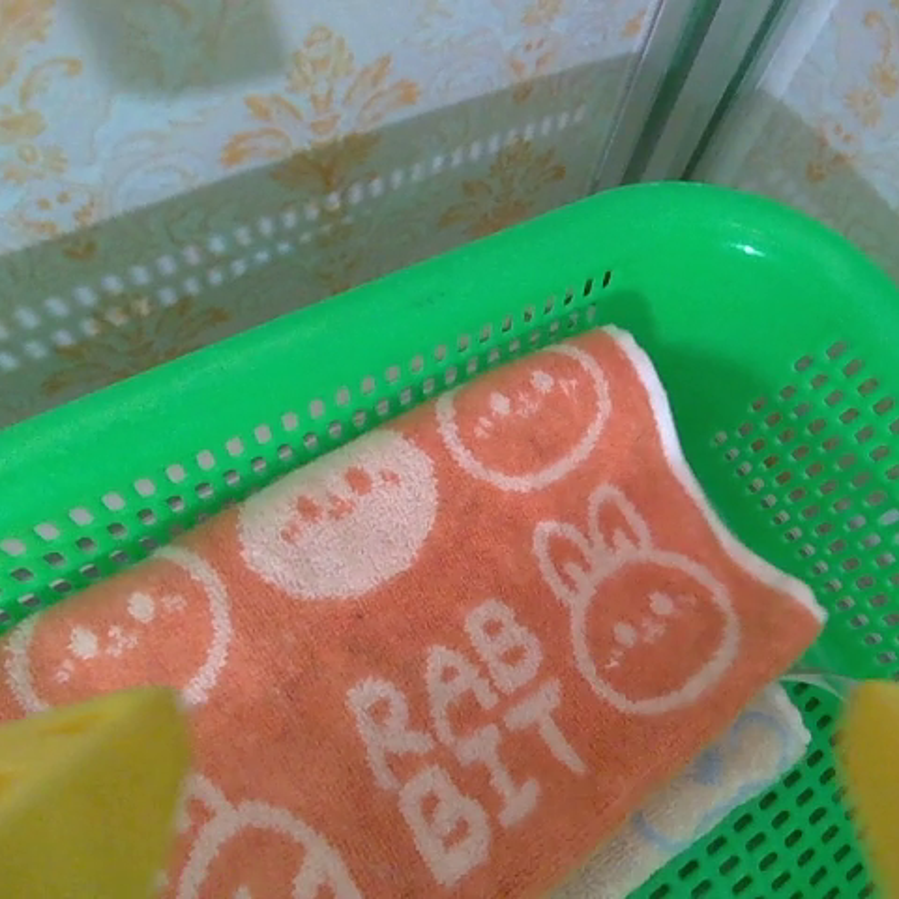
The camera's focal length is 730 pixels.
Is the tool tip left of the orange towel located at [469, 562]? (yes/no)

no

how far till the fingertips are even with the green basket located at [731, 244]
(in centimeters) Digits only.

15.0

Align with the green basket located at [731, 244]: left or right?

right

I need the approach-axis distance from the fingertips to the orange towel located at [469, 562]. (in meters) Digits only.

0.094

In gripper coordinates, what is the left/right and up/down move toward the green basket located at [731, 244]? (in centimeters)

right: 6.4, then up: 3.1

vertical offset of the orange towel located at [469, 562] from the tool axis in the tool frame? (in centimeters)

down: 4.2

